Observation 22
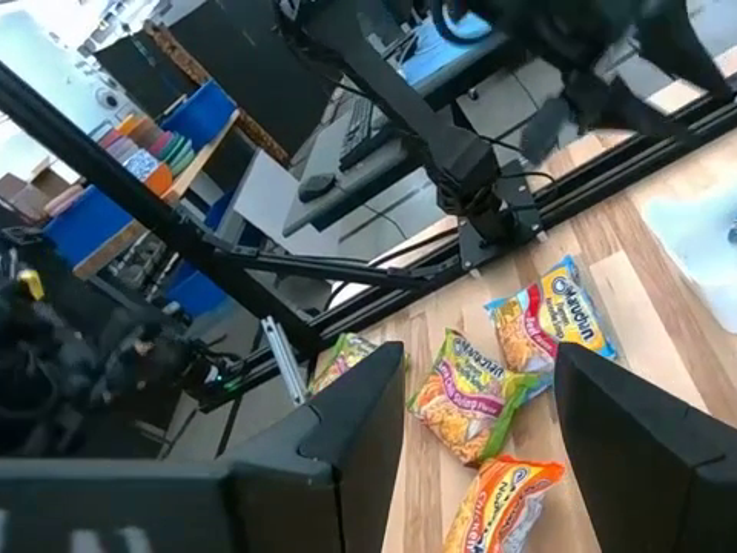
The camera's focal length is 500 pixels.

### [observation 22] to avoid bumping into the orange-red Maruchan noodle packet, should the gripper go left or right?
left

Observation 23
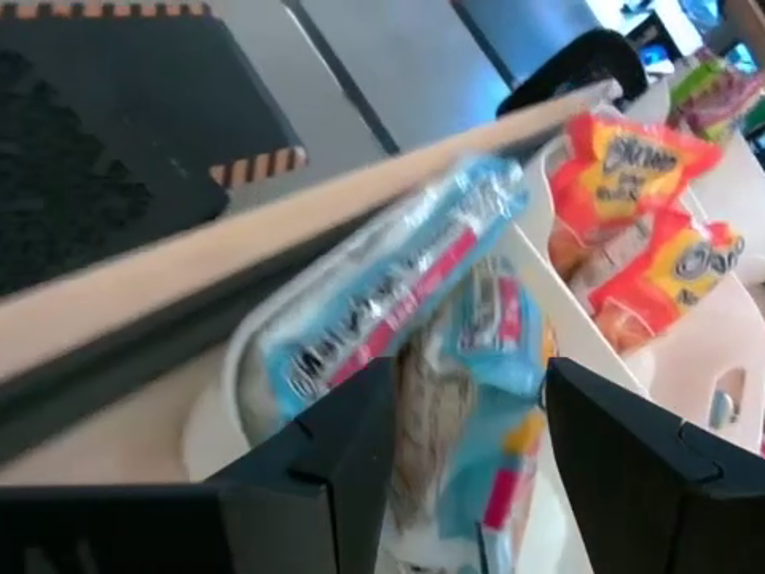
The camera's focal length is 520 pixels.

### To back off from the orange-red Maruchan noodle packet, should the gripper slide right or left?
left

